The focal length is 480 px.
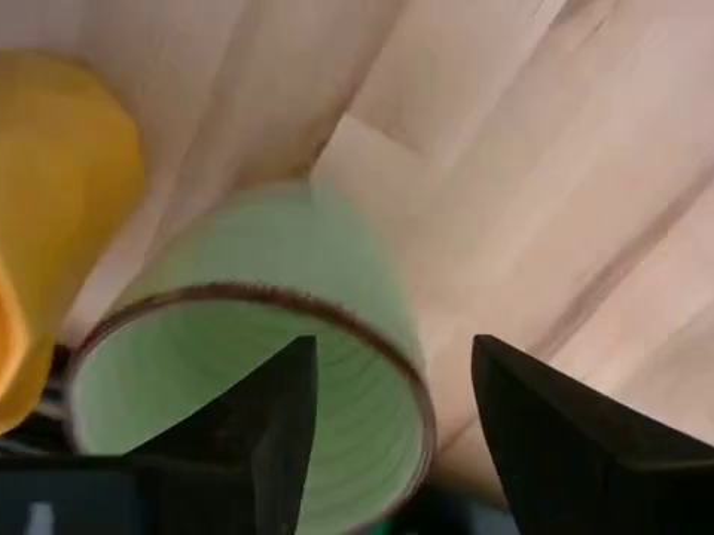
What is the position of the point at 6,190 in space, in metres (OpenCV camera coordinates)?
(-0.079, -0.017, 0.108)

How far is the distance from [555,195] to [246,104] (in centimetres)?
12.2

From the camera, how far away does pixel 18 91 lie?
129 millimetres

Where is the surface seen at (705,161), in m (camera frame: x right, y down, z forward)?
(0.130, -0.040, 0.179)

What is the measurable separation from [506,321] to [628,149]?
0.285 ft

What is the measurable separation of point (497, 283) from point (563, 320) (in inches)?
1.51

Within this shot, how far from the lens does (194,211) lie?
0.19 meters

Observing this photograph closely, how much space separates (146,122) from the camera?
17.5 centimetres

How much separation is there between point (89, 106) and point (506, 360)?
147 mm

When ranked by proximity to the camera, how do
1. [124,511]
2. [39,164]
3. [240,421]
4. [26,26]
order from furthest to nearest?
[26,26] → [39,164] → [240,421] → [124,511]

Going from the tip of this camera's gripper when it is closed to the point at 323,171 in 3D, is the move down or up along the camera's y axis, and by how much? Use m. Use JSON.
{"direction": "up", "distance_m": 0.056}

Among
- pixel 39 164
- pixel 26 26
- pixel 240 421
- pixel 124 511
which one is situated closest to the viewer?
pixel 124 511

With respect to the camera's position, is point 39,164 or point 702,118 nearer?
point 39,164

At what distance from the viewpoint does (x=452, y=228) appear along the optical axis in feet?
0.64

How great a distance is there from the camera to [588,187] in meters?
0.19

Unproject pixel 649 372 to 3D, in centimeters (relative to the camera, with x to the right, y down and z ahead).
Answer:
(14.3, 5.1, 23.4)

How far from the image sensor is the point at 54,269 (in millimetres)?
121

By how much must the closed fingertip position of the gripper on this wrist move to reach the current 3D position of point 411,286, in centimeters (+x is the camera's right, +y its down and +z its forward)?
(1.3, -1.1, 10.1)

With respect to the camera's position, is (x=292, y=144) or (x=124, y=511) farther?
(x=292, y=144)

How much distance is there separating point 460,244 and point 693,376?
0.14 m

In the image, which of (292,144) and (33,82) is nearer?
(33,82)

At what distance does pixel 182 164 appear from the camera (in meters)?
0.18

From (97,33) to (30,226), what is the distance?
84 mm

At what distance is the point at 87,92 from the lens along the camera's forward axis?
0.509ft

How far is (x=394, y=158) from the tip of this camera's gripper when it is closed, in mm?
94

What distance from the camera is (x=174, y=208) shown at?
19.3cm

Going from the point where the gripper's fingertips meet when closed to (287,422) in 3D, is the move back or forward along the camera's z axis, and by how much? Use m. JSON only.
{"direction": "back", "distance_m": 0.036}
